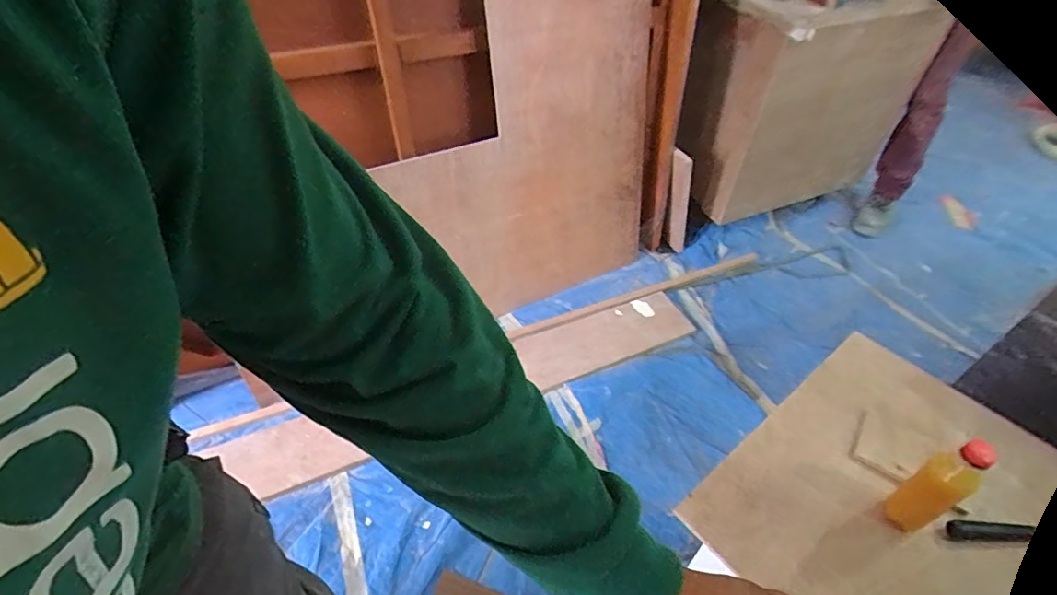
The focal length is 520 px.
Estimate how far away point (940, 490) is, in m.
0.628
